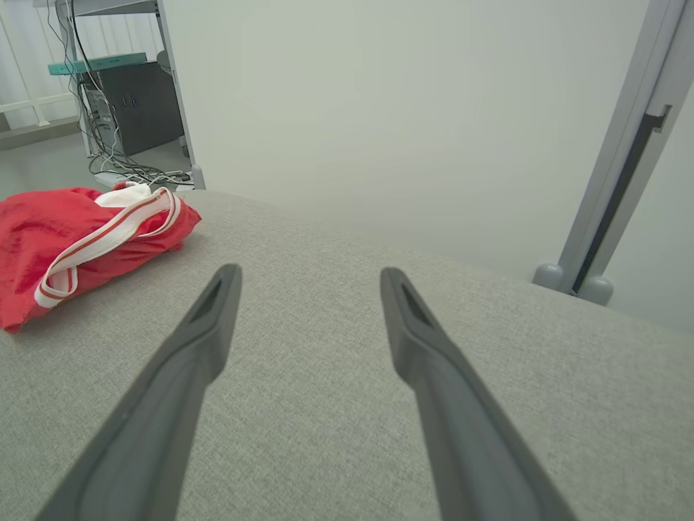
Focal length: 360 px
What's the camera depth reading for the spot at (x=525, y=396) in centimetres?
24.8
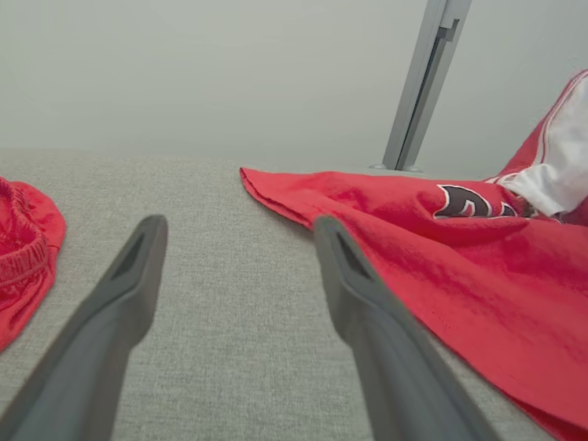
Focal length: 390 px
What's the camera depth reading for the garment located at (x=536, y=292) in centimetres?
27.4
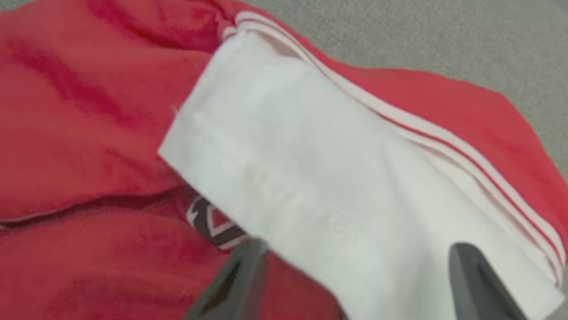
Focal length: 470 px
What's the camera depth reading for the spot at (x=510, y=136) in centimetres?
18.1
